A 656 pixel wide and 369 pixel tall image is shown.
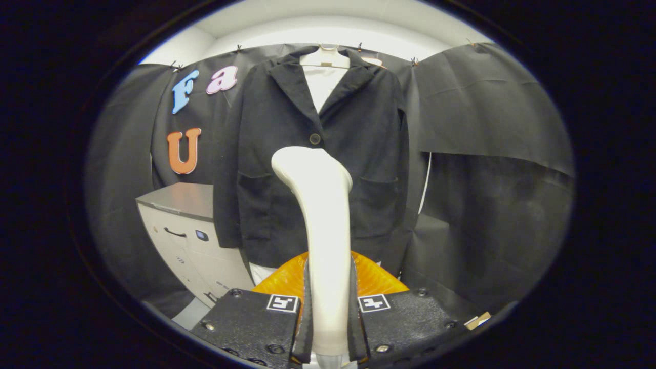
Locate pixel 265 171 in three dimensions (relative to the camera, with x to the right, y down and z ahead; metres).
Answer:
(-0.129, -0.034, 0.297)

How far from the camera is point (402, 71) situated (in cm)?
71.2

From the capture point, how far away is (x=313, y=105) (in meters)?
0.291

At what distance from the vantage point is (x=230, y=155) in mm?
289

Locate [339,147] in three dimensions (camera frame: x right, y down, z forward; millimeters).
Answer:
(13, -87, 310)

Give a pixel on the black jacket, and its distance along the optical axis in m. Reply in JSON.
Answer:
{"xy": [359, 133], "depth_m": 0.314}

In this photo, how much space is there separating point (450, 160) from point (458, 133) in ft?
0.607

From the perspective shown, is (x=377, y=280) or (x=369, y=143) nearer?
(x=377, y=280)

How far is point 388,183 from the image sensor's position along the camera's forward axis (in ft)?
1.027

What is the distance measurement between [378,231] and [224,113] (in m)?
0.953

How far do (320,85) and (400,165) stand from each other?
0.929 ft

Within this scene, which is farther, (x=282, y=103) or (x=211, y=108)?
(x=211, y=108)

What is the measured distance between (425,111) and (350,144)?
2.328ft

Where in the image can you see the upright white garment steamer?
[321, 225]

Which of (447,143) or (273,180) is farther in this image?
(447,143)

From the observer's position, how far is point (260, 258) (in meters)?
0.305

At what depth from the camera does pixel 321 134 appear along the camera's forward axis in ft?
0.973

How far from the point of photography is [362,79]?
289mm

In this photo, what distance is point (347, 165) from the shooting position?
0.312 meters
